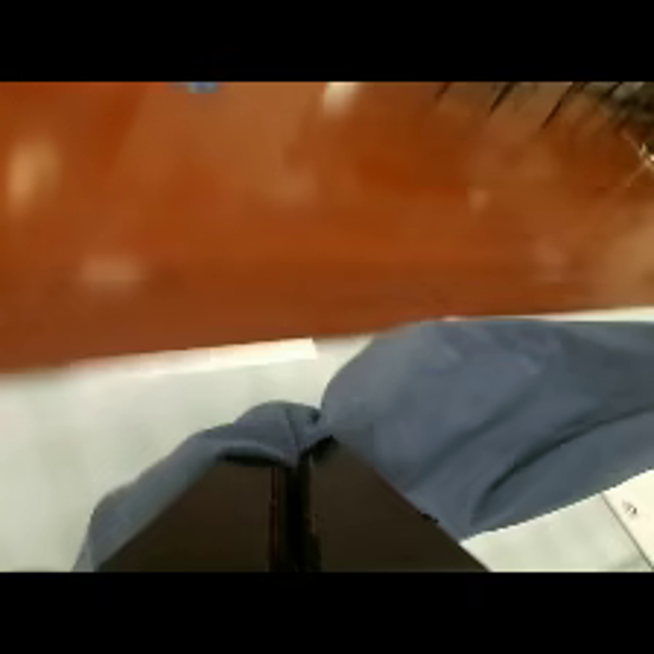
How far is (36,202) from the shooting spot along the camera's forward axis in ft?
2.602

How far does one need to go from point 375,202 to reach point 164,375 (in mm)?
542

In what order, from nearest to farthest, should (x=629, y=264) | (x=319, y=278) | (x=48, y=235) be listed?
(x=48, y=235), (x=319, y=278), (x=629, y=264)

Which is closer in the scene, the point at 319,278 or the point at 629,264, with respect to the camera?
the point at 319,278

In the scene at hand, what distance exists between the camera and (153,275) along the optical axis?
0.813 m

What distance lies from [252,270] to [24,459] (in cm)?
38.4

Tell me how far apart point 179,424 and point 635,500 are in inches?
26.35

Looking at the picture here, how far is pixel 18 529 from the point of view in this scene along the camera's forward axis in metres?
0.590

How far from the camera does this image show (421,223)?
1.167 metres

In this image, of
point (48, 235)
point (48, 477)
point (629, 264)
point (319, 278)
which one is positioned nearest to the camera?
point (48, 477)

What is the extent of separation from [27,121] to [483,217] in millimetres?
788

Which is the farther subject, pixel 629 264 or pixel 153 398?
pixel 629 264

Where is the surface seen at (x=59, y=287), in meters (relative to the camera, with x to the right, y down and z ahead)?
(-0.258, -0.054, 0.738)

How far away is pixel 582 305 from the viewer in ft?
4.082

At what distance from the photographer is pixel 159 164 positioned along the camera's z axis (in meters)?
0.938

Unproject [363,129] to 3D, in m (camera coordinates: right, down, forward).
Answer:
(0.107, -0.380, 1.277)

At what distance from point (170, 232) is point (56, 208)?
137 mm

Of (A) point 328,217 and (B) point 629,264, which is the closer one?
(A) point 328,217

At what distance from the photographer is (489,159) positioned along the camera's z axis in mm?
1455

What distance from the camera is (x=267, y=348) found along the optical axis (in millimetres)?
830

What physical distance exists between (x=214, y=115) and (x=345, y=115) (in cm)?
30.2

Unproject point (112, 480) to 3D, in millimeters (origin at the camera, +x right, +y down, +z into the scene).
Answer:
(-177, 131, 647)

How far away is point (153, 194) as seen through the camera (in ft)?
2.947
